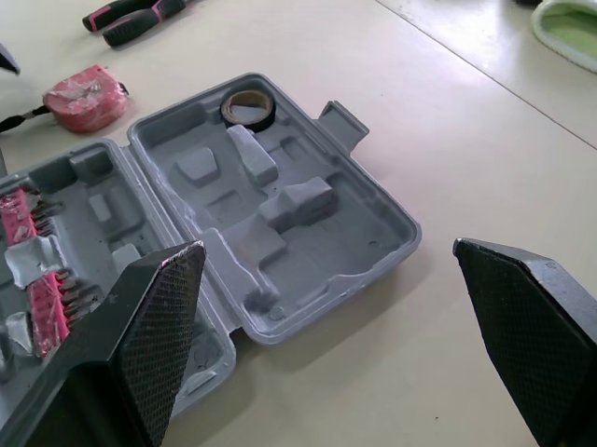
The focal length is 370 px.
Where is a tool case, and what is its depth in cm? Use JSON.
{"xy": [299, 239], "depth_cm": 23.5}
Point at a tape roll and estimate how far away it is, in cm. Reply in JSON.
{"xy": [256, 100], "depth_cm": 29.6}
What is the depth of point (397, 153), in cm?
27.4
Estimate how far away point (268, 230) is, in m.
0.24
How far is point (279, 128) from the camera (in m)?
0.28
